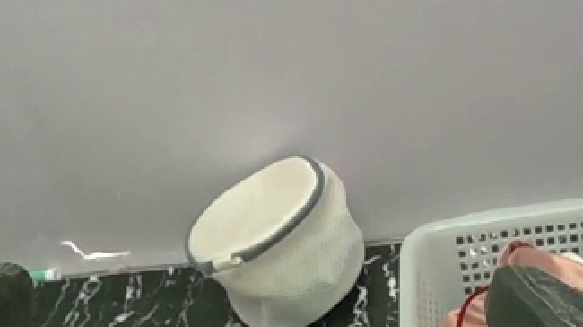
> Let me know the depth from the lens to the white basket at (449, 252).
0.737 m
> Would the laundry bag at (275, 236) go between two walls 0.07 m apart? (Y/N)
N
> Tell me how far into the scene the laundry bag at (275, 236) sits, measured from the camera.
0.740 m
